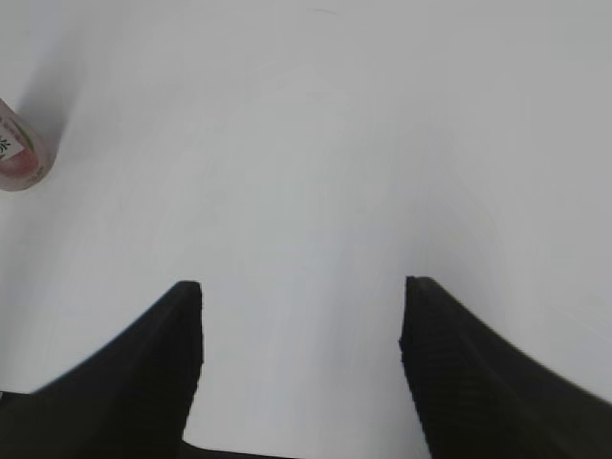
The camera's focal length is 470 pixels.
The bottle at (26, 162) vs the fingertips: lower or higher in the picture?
The bottle at (26, 162) is higher in the picture.
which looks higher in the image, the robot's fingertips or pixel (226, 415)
In the image, the robot's fingertips appear higher than pixel (226, 415).
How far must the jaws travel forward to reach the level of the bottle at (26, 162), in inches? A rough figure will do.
About 13 in, forward only.
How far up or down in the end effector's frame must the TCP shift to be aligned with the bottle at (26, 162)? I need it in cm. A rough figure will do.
The gripper should go 7 cm down.
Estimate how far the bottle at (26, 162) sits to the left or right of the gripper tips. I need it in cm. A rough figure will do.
Roughly 25 cm left for the bottle at (26, 162).
